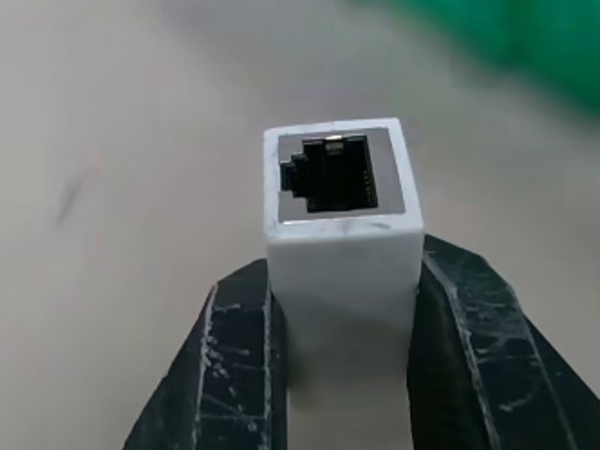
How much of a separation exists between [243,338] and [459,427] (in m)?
0.023

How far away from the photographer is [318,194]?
0.305 ft

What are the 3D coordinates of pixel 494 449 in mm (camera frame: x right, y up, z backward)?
(16, -19, -60)

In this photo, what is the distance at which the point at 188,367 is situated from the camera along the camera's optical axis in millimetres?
69

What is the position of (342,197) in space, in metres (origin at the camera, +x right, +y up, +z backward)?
(0.005, 0.004, -0.094)

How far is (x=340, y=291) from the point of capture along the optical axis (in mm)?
84

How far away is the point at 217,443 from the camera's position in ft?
0.201

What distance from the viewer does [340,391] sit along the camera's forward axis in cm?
9.3

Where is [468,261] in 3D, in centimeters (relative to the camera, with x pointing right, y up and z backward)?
(2.0, -0.4, -8.4)

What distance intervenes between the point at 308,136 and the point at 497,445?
4.6 cm

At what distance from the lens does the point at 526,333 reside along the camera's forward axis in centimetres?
7.1

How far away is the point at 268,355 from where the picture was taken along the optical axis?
0.071 metres

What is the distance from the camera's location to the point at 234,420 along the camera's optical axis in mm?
63

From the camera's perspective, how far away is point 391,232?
0.257 feet

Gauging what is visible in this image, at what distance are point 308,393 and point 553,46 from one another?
0.144 m
